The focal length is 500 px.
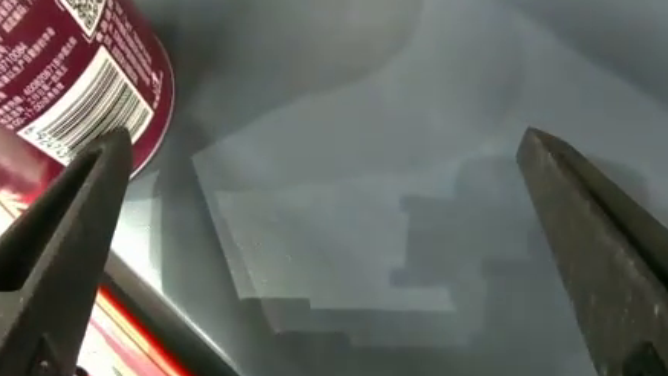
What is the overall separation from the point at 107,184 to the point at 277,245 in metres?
0.047

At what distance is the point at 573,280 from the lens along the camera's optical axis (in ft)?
0.348

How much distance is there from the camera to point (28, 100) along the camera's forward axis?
0.302 ft

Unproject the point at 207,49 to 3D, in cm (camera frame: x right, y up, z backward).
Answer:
(-3.9, 4.3, -15.1)

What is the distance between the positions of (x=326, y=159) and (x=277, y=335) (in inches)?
1.94

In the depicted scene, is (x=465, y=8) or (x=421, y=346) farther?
(x=465, y=8)

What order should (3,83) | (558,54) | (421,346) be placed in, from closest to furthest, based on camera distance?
1. (3,83)
2. (421,346)
3. (558,54)

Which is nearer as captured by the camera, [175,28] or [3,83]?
[3,83]

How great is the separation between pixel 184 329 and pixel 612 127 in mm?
132

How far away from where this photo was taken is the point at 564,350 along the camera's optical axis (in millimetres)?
135

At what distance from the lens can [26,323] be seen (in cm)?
7.2

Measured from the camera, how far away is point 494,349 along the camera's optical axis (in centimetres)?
13.3

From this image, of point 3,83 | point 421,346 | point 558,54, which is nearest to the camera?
point 3,83

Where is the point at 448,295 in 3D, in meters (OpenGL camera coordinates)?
(0.029, -0.028, -0.136)

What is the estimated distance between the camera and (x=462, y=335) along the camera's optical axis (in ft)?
0.439

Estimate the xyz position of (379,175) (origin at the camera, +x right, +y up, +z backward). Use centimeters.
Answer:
(1.2, 0.4, -14.4)

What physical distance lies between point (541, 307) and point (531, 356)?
0.013 m

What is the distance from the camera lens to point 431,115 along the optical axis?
150 mm

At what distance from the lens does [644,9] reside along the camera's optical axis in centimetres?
16.4

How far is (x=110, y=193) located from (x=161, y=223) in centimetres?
2.8

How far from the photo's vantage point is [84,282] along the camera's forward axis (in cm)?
9.3

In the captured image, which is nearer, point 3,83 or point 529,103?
point 3,83

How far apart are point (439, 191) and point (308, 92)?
1.86 inches
